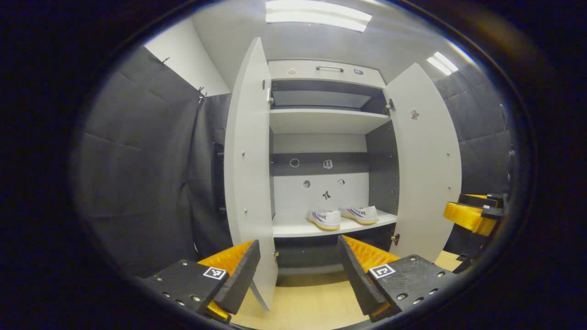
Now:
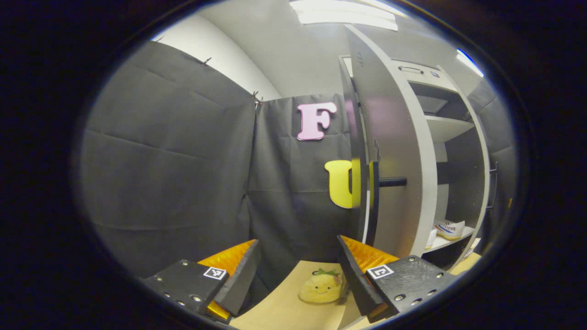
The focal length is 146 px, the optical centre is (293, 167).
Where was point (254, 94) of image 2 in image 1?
[199, 90]
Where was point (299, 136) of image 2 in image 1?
hidden
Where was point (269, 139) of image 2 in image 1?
[206, 132]
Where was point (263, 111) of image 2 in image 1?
[204, 106]
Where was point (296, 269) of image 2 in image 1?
hidden
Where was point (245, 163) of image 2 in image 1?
[184, 154]
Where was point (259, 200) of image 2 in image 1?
[197, 188]
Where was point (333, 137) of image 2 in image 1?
hidden
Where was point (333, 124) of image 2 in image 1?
hidden
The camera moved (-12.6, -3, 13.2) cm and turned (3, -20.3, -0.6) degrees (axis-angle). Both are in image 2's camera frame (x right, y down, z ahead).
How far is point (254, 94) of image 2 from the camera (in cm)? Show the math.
Match in image 1: (199, 90)
Lens distortion: too large to triangulate
Depth ≈ 115.6 cm
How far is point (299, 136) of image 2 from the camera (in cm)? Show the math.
Match in image 1: hidden, so can't triangulate
Depth ≈ 104.4 cm
